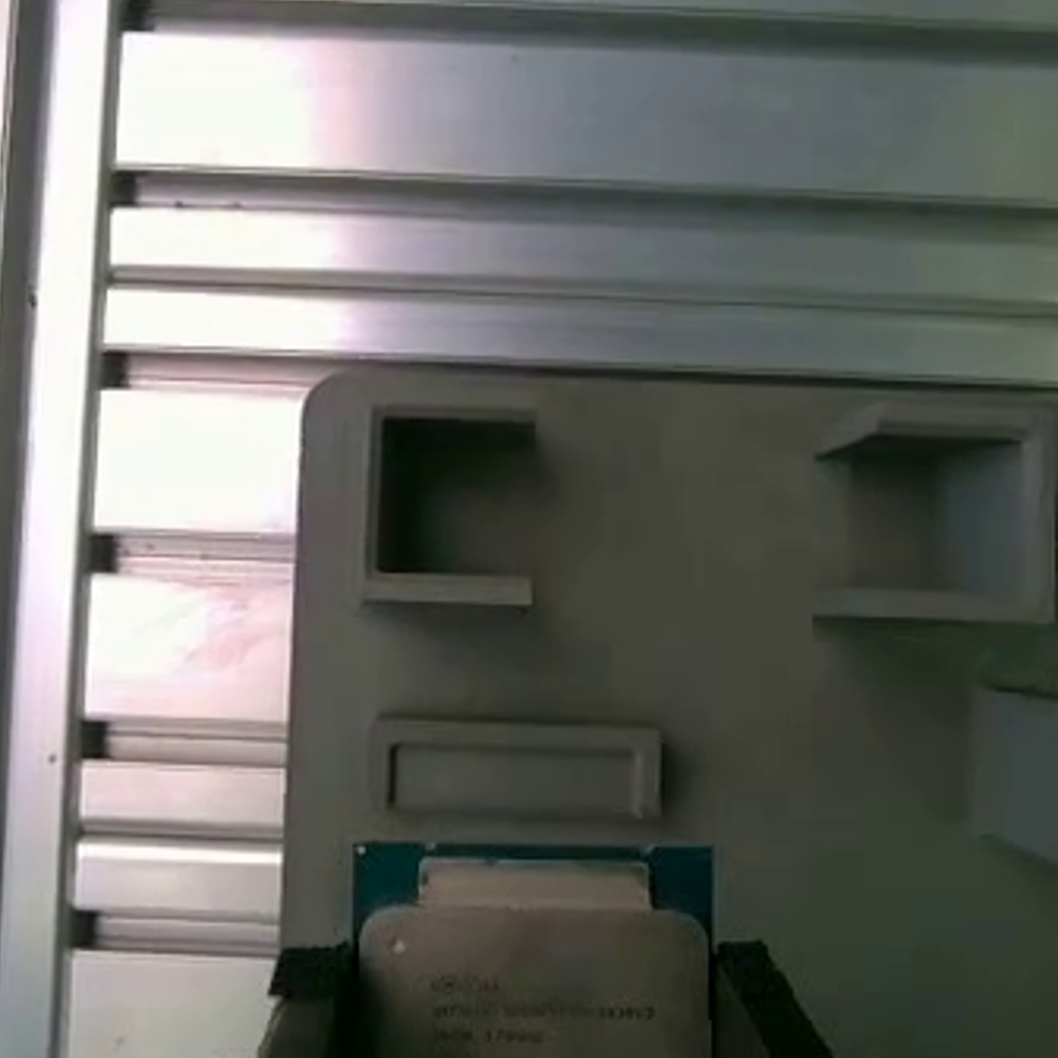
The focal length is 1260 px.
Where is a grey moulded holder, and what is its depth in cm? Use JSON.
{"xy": [946, 489], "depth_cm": 25.8}
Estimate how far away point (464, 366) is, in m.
0.273
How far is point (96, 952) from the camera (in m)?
0.264
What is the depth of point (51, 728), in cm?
26.7
